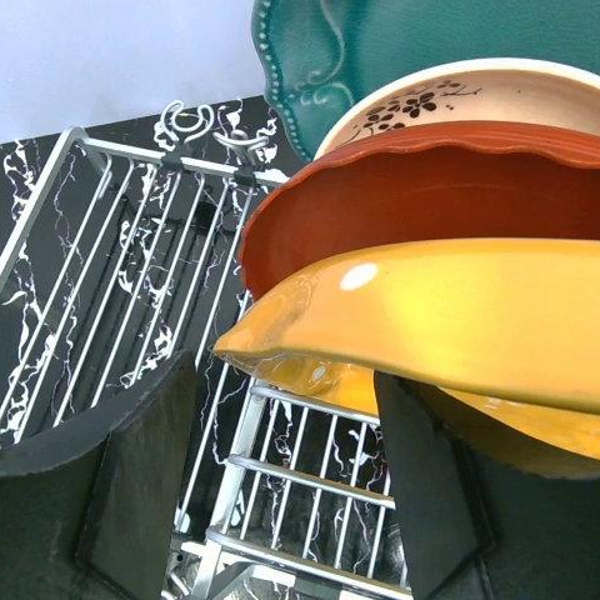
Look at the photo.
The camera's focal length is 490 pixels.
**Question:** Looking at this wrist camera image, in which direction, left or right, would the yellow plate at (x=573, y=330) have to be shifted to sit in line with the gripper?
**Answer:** left

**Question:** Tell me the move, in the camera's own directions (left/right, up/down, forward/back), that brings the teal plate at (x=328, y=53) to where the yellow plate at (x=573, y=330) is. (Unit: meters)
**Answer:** right by 0.028 metres, then down by 0.104 metres, then back by 0.121 metres

